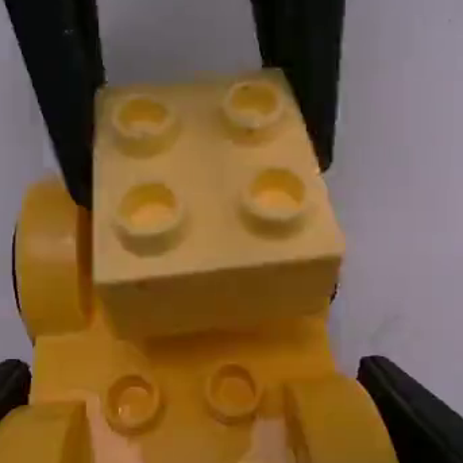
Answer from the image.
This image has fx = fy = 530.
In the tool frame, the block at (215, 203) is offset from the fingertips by 0.1 in right, 1.6 in up and 0.2 in back.
